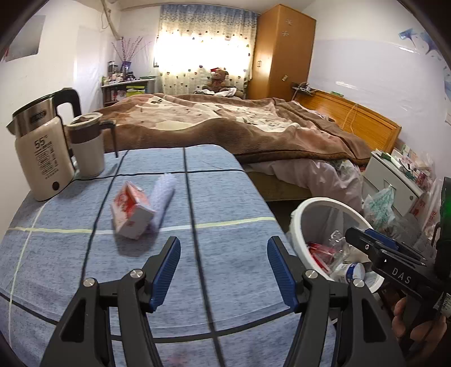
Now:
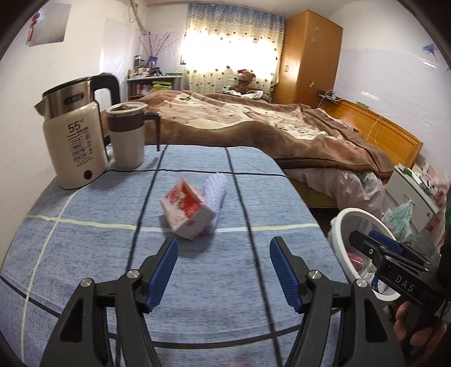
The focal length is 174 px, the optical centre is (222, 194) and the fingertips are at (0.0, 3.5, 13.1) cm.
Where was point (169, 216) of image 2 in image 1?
[115, 219]
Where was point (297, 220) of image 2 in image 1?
[249, 214]
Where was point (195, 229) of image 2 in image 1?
[137, 229]
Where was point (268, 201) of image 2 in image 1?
[218, 198]
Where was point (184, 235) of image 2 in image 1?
[128, 235]
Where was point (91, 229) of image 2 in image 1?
[57, 235]
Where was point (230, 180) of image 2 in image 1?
[182, 179]
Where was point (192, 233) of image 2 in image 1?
[135, 233]
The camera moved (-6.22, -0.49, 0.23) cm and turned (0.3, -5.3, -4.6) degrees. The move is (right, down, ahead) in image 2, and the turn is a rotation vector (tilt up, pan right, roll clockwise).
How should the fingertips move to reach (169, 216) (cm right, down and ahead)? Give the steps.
Same point in image 1: (115, 219)
Lens distortion: too large to triangulate
Depth by eye ≈ 21.9 cm
Right of the camera ≈ -7.1 cm
Down from the camera ≈ 2.9 cm
From the fingertips = (right, down, depth) - fingertips = (-7.1, 2.9, 21.9) - (0.0, 3.5, 13.1) = (-7.1, -0.6, 8.8) cm
Would the fingertips close on that exact spot? no
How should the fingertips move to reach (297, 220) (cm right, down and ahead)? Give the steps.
Same point in image 1: (249, 214)
Lens distortion: too large to triangulate
Depth by eye ≈ 28.0 cm
Right of the camera ≈ 13.0 cm
Down from the camera ≈ 4.4 cm
From the fingertips = (right, down, depth) - fingertips = (13.0, 4.4, 28.0) - (0.0, 3.5, 13.1) = (13.0, 0.9, 14.9) cm
Would the fingertips close on that exact spot? no
